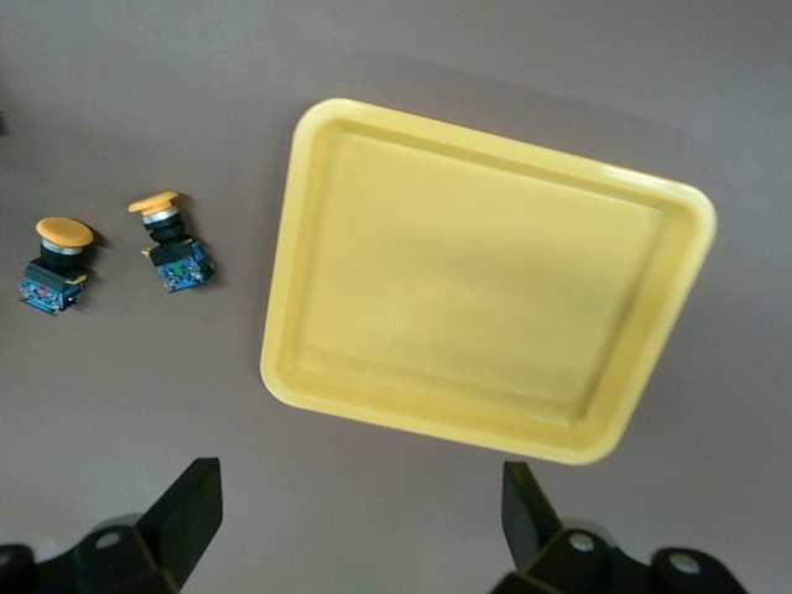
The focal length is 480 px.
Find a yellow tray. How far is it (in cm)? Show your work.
Pixel: (495, 285)
Edge pixels: (277, 242), (667, 338)
Apparent size = √((667 - 277)² + (338 - 242)²) = 402 px
Real size ≈ 33.3 cm
Distance = focal length × real size / apparent size = 480 × 33.3 / 402 = 39.8 cm
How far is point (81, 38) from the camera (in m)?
0.363
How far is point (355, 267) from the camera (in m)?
0.415
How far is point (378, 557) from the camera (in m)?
0.528
